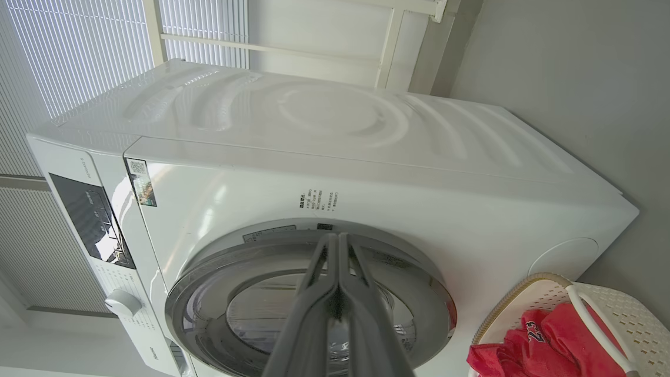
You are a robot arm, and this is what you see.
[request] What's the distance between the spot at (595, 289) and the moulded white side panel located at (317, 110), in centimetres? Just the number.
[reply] 50.3
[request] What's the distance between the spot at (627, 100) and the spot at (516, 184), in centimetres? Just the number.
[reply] 24.9
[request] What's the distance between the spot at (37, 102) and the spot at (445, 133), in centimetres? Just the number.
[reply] 159.4
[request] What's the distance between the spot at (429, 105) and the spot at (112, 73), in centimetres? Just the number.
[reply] 121.1
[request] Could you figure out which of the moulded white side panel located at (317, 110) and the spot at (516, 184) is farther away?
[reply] moulded white side panel located at (317, 110)
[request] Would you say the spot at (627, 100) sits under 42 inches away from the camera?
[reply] Yes.
